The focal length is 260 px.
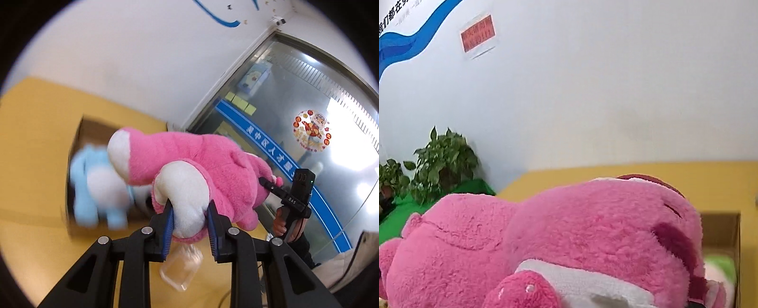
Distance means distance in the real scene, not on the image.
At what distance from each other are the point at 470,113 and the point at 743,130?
128.4 centimetres

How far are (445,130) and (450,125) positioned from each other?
6.5cm

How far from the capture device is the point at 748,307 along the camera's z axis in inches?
12.67

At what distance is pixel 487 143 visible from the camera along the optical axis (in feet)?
4.43

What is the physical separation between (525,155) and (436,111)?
2.247ft

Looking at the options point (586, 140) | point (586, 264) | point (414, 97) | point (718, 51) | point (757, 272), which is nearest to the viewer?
point (586, 264)

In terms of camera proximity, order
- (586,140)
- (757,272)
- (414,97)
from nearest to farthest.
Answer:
(757,272)
(586,140)
(414,97)

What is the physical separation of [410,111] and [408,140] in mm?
240

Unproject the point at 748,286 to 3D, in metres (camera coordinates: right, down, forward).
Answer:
(0.342, 0.237, 0.363)

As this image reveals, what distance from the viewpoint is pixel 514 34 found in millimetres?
1078

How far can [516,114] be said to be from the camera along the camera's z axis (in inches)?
47.80

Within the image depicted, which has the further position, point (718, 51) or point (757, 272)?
point (718, 51)

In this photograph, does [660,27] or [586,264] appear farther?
[660,27]

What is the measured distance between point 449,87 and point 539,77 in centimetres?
58.4

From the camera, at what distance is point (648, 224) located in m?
0.09

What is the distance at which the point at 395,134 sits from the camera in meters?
1.75

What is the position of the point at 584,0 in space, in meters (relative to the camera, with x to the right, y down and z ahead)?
(0.044, -0.619, 0.915)

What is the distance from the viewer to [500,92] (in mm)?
1207

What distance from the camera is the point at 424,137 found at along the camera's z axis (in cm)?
157.6

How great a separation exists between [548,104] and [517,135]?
0.23 m

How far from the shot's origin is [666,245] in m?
0.09

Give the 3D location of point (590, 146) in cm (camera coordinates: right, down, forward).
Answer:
(9.1, -3.3, 112.4)
